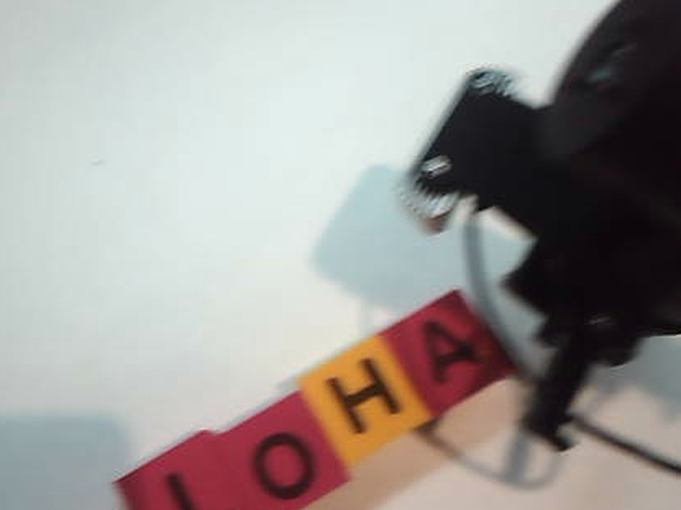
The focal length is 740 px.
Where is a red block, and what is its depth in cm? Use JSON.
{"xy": [452, 356], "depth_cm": 38.3}
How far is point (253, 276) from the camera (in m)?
0.448
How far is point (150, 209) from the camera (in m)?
0.460
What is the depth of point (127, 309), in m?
0.442
